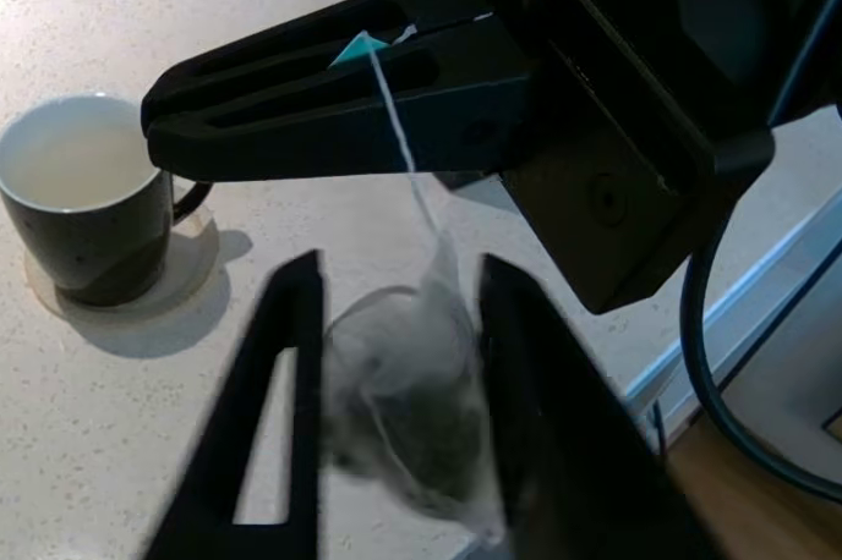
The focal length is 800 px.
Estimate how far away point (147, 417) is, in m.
0.426
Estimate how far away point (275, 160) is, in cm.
15.0
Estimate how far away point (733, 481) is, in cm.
132.5
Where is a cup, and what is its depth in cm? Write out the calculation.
Pixel: (91, 202)
Edge pixels: (21, 116), (162, 266)
Span in the image = sqrt((162 - 21)^2 + (266 - 116)^2) = 206 px
True span ≈ 10.7 cm
Depth = focal length * true span / span in the image = 800 * 10.7 / 206 = 41.6 cm
